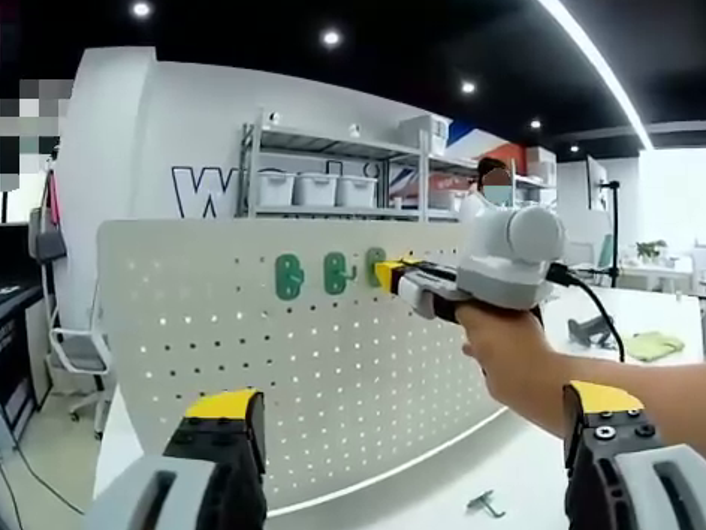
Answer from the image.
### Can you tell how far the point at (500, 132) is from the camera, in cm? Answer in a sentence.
The point at (500, 132) lies at roughly 410.8 cm from the camera.

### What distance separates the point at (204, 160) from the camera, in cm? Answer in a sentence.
The estimated depth of the point at (204, 160) from the camera is 232.7 cm.

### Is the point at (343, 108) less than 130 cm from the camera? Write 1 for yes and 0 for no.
0

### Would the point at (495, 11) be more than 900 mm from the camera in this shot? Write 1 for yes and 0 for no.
1

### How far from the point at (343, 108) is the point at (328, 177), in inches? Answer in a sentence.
The vector from the point at (328, 177) to the point at (343, 108) has a length of 42.9 in.

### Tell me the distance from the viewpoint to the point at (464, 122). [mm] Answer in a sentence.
The depth of the point at (464, 122) is 3760 mm.

